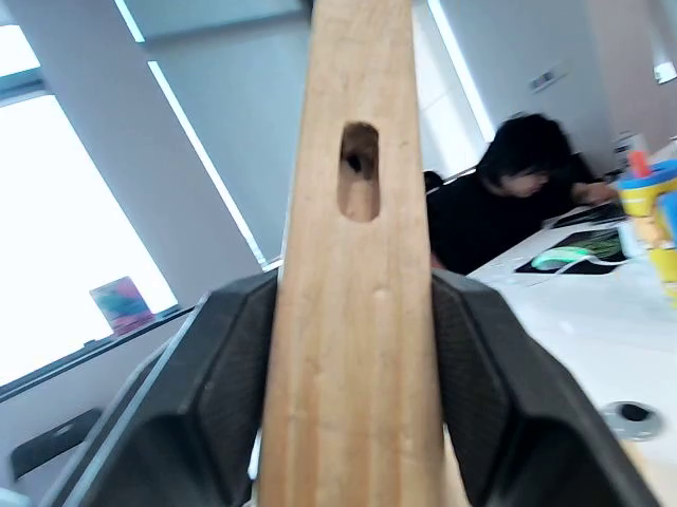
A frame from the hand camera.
Query: Need the closer of the point at x=409, y=37 and the point at x=581, y=280 to the camera.
Result: The point at x=409, y=37
Query: Tell me the distance between the camera and the point at x=343, y=391.
Result: 2.8 in
Query: Now find how far the long slotted leg @ x=358, y=318 is from the point at x=409, y=37.
Result: 3.6 in
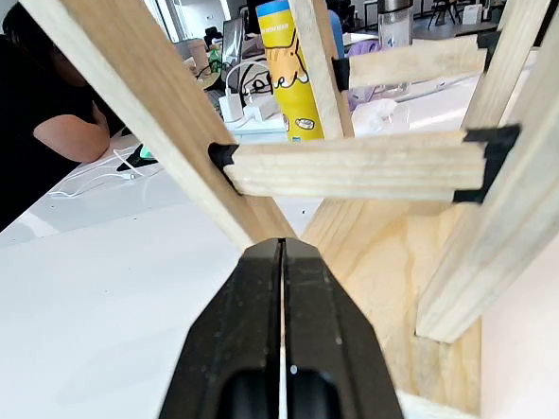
Query: Need the closer of the crossbar @ x=358, y=165 and the point at x=329, y=217 to the camera.
Result: The crossbar @ x=358, y=165
Query: Tell me the distance between the camera and the point at x=273, y=19.
Result: 16.9 in
Query: Now find how far the point at x=523, y=375 is from the crossbar @ x=358, y=165.
Result: 5.9 in
